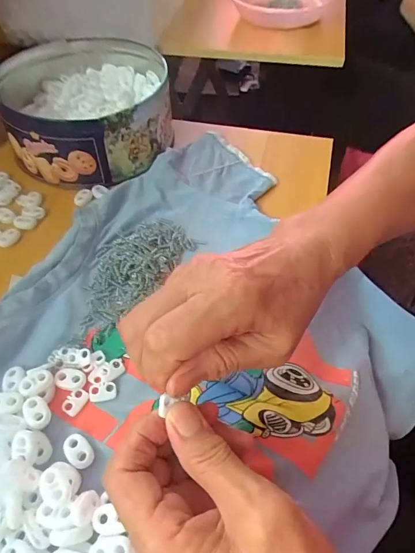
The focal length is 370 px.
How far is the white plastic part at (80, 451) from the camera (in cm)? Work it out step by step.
Edge pixels: (68, 436), (88, 467)
Real size ~ 2.3 cm
Size in pixels = sqrt((88 - 68)**2 + (467 - 436)**2) = 37 px
Distance from the camera = focal length * real size / size in pixels = 370 * 2.3 / 37 = 23.0 cm
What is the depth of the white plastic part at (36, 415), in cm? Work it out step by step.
Edge pixels: (36, 396), (36, 429)
Real size ~ 2.2 cm
Size in pixels = 429 - 396 = 33 px
Distance from the camera = focal length * real size / size in pixels = 370 * 2.2 / 33 = 24.7 cm
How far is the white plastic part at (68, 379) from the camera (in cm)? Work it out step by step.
Edge pixels: (54, 379), (86, 379)
Real size ~ 2.2 cm
Size in pixels = 86 - 54 = 32 px
Distance from the camera = focal length * real size / size in pixels = 370 * 2.2 / 32 = 25.4 cm
